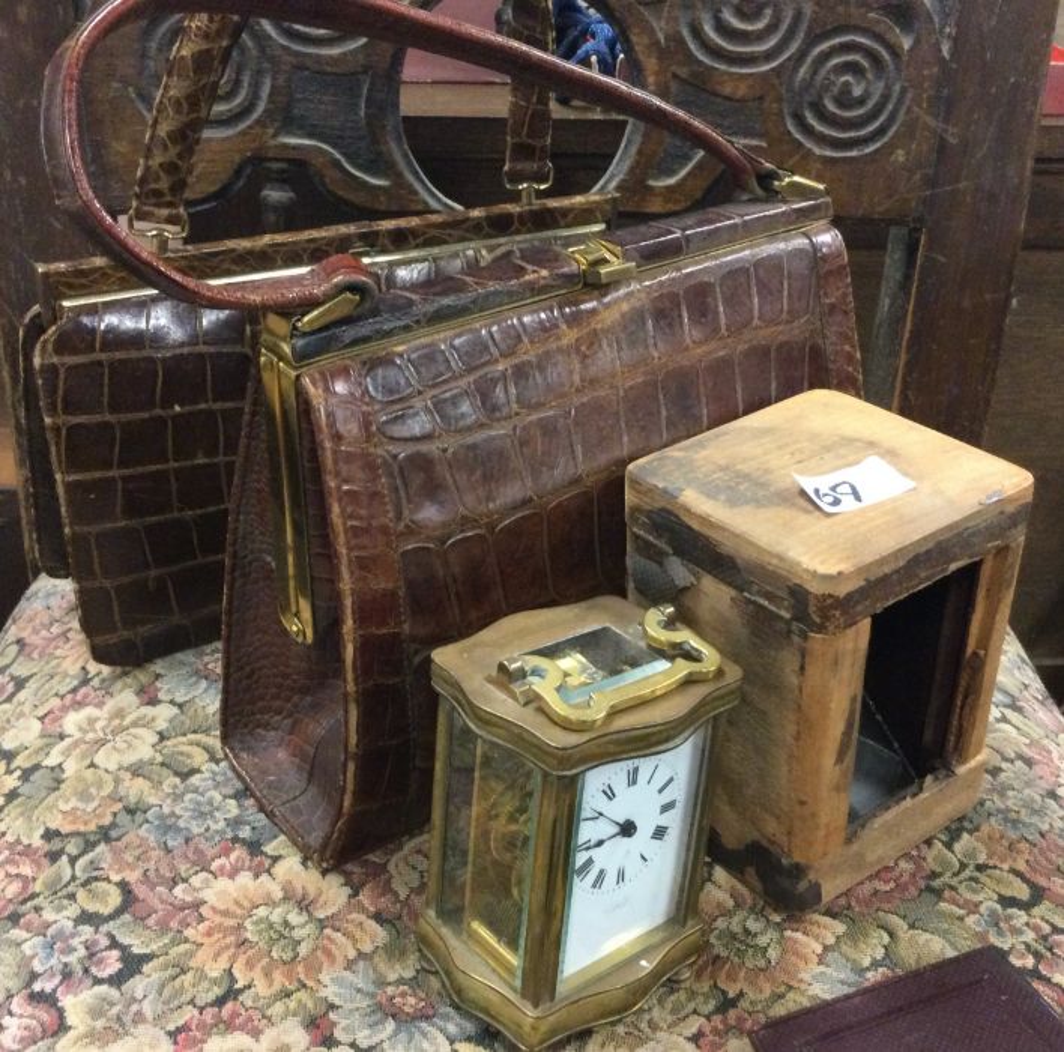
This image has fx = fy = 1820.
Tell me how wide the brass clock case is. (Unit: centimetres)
8.2 cm
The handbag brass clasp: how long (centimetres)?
2.4 cm
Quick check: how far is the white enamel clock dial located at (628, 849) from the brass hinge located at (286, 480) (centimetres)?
16.0 cm
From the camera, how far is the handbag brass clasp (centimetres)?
63.2 cm
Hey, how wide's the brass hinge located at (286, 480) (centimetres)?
1.0 cm
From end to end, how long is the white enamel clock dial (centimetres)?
8.6 cm
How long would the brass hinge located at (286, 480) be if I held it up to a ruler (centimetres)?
10.6 cm
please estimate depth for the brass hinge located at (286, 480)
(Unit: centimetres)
58.3 cm
